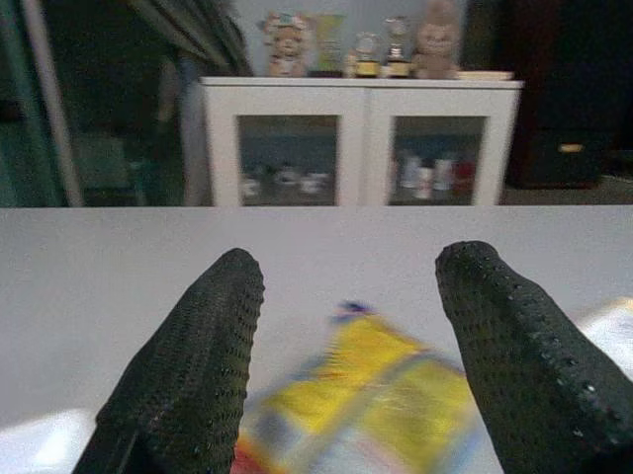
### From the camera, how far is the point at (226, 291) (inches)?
Approx. 3.1 in

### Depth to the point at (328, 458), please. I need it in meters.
Approx. 0.158 m

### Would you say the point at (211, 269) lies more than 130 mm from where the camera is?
No

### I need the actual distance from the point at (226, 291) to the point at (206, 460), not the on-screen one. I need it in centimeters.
Approx. 2.9 cm

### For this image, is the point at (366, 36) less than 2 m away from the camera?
Yes

